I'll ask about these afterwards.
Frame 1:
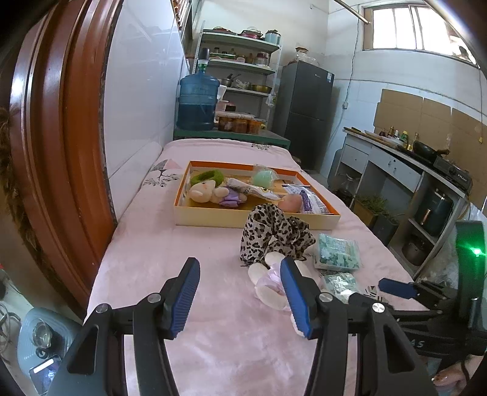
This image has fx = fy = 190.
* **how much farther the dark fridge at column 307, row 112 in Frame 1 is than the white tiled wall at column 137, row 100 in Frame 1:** 169 centimeters.
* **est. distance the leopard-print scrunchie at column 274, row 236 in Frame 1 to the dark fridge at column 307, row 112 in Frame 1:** 234 centimeters.
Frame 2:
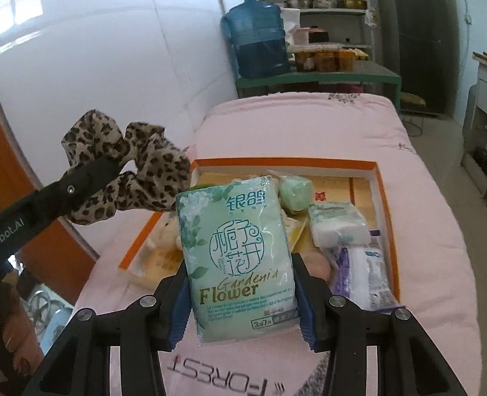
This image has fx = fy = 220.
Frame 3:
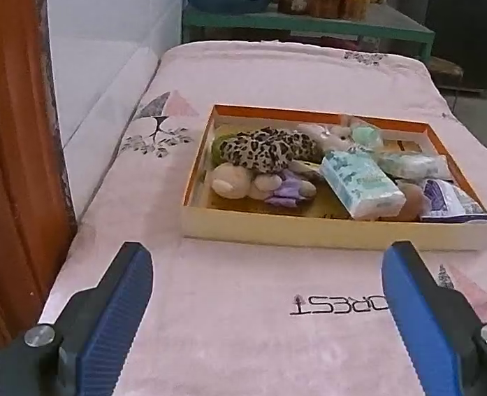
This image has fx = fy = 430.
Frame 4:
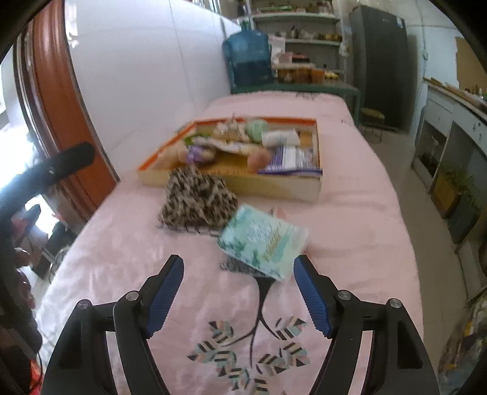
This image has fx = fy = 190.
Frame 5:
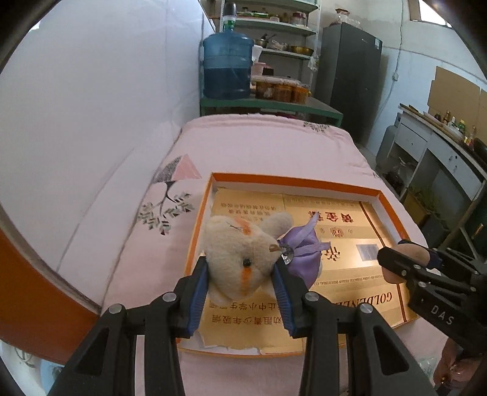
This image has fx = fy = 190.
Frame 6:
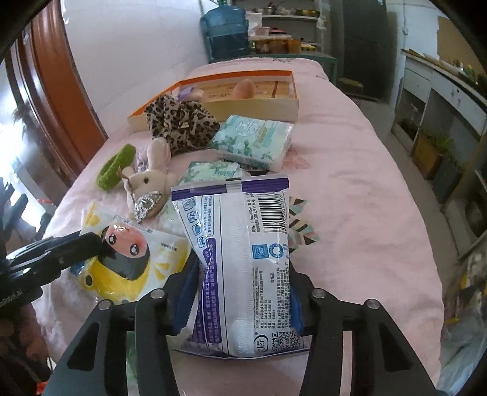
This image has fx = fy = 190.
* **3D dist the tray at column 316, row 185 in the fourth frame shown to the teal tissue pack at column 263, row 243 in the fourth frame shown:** 10 centimeters.
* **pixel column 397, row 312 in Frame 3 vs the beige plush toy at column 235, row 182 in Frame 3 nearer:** Pixel column 397, row 312 in Frame 3.
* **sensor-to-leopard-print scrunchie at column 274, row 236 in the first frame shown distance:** 24 centimeters.
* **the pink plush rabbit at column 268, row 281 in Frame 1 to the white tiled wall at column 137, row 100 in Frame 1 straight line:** 44 centimeters.
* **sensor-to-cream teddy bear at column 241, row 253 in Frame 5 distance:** 11 centimeters.
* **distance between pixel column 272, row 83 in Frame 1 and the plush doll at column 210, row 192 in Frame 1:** 237 centimeters.
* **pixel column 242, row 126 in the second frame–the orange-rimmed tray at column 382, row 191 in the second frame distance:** 37 centimeters.
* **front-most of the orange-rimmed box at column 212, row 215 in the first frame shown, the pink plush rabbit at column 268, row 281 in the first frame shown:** The pink plush rabbit.
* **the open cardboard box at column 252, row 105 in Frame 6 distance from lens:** 23 centimeters.
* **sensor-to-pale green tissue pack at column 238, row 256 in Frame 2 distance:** 10 centimeters.
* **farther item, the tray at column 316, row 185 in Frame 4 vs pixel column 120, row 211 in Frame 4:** Pixel column 120, row 211 in Frame 4.
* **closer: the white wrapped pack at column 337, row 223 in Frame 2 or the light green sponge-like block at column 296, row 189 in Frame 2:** The white wrapped pack.
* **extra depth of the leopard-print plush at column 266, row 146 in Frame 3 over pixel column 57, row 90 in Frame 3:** 6 centimeters.
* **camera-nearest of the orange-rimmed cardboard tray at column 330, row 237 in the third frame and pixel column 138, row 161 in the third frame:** The orange-rimmed cardboard tray at column 330, row 237 in the third frame.
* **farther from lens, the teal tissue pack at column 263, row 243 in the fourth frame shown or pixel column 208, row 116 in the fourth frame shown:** Pixel column 208, row 116 in the fourth frame shown.
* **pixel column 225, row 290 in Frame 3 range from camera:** 35 centimeters.
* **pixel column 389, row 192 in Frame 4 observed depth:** 22 centimeters.
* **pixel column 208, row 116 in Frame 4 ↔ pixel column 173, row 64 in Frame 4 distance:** 25 centimeters.
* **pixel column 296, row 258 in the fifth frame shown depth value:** 12 centimeters.
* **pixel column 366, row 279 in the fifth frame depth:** 18 centimeters.
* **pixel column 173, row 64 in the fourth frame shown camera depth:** 48 centimeters.
